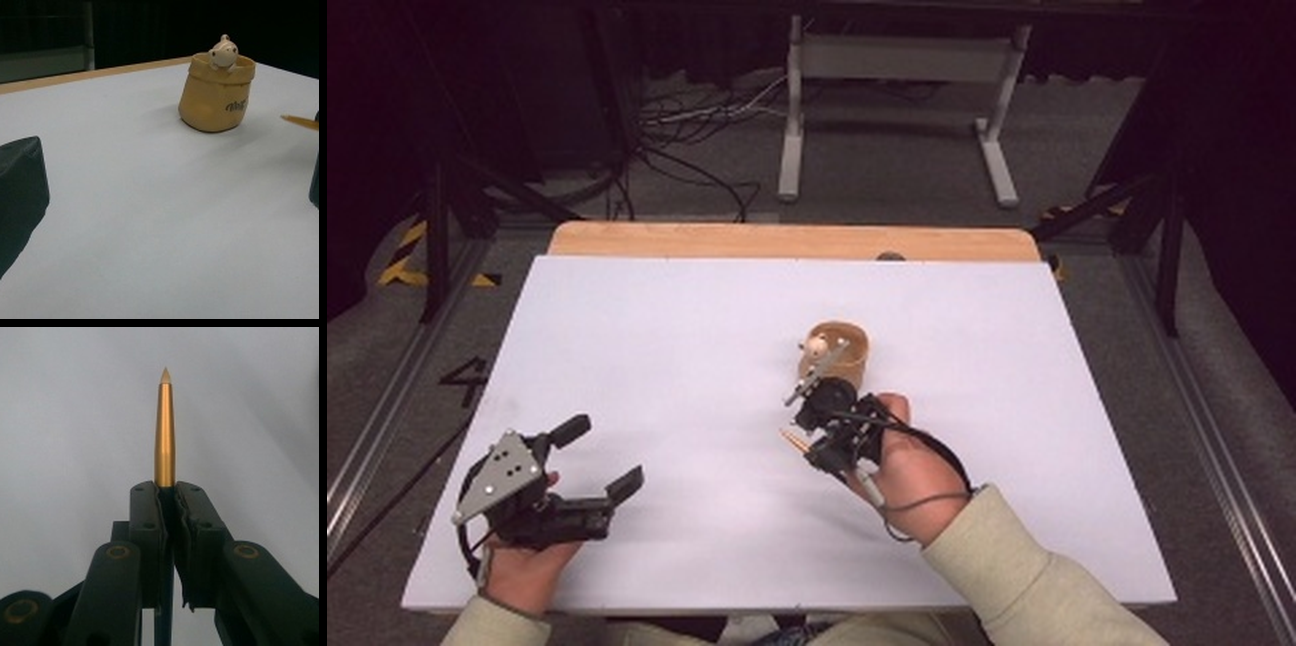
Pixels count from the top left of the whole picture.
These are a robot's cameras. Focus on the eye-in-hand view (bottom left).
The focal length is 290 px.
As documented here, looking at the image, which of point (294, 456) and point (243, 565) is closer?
point (243, 565)

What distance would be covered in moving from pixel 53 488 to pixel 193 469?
7.9 centimetres

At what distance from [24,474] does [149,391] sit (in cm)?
8.6

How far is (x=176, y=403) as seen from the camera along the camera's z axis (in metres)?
0.166

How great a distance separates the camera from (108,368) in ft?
0.546

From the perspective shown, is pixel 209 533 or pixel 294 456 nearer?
pixel 209 533

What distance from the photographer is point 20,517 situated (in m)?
0.157

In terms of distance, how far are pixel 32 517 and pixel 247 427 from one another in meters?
0.131

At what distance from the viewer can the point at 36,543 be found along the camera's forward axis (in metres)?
0.156

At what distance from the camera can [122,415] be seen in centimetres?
16.4

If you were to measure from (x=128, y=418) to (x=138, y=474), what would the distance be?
0.110 feet

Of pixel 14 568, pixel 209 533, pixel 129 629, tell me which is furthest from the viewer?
pixel 14 568

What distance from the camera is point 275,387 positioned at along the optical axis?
0.554ft

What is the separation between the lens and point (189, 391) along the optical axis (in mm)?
167

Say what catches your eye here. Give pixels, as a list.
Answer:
- slim golden-tipped pen (165, 427)

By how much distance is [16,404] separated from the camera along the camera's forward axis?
16.2 cm

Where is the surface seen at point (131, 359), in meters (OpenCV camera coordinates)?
(-0.017, -0.074, 0.167)

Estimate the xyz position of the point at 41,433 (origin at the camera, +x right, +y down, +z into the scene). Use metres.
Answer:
(-0.068, -0.030, 0.161)
